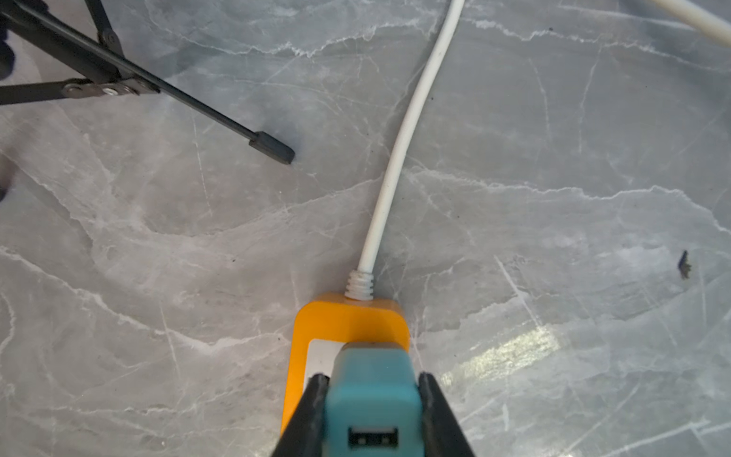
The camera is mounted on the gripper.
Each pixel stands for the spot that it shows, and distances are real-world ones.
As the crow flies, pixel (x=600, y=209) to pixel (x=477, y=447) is 13 cm.
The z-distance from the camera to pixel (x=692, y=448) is 15 cm.
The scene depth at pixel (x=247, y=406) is 16 cm.
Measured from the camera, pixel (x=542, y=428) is 15 cm away.
